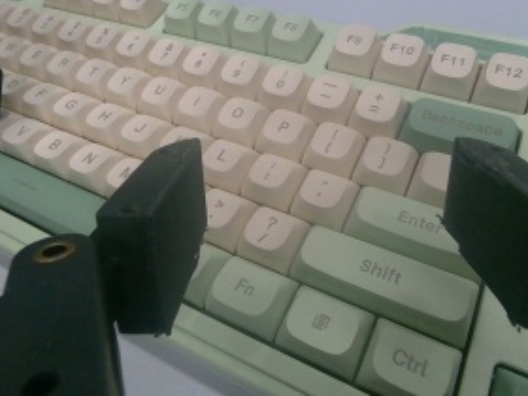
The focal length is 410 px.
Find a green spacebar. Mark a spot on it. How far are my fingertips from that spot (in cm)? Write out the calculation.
Where the fingertips would meet: at (329, 193), depth ≈ 11.2 cm
Green spacebar: at (55, 204), depth ≈ 14.1 cm
Ahead = object depth - fingertip depth = 14.1 - 11.2 = 2.9 cm
Right of the fingertips ≈ -9.2 cm
Down from the fingertips ≈ 0.6 cm
Total distance = √(ahead² + right² + down²) = √(2.9² + (-9.2)² + 0.6²) = 9.7 cm
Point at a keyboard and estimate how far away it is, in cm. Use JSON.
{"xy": [340, 306], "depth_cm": 10.9}
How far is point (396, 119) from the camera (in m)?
0.14
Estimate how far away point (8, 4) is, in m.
0.21
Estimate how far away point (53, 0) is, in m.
0.22
